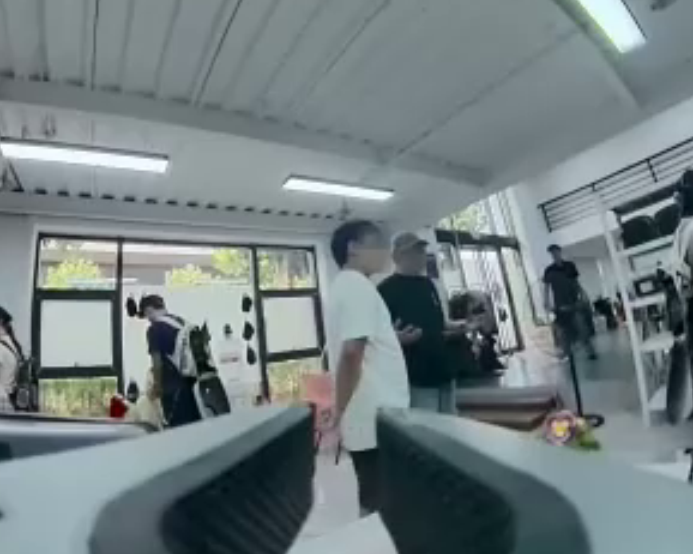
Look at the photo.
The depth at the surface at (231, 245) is 4.48 meters.
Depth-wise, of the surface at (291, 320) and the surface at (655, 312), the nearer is the surface at (655, 312).
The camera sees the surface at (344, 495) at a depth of 2.69 meters.
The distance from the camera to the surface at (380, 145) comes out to 3.25 meters.
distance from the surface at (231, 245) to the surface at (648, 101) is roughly 4.85 meters
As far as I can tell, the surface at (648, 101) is 2.54 meters from the camera.
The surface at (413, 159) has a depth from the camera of 3.50 meters.
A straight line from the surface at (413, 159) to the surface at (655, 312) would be 2.85 meters long.
